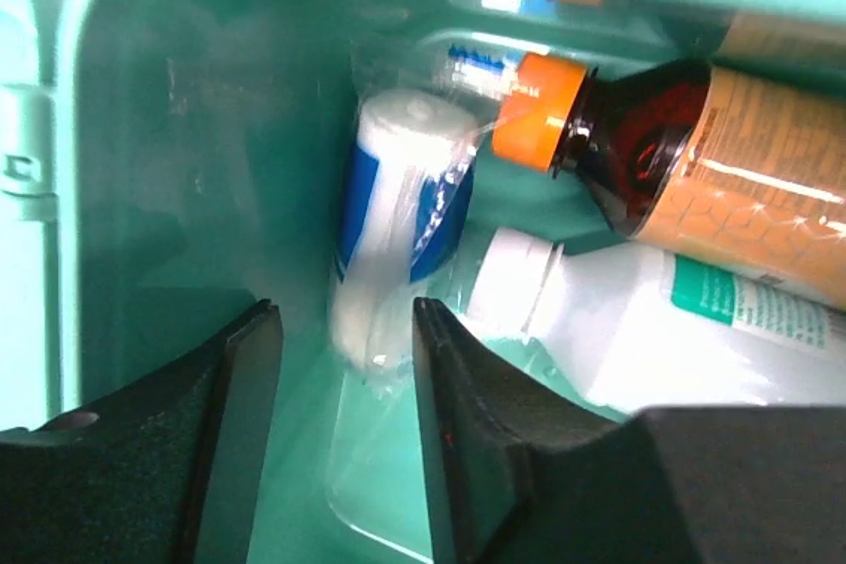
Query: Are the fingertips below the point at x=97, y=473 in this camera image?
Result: no
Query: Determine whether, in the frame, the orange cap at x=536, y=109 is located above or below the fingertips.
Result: above
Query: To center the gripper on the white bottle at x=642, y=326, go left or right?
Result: right
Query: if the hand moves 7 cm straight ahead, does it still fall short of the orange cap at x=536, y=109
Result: no
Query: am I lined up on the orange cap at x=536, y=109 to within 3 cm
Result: no
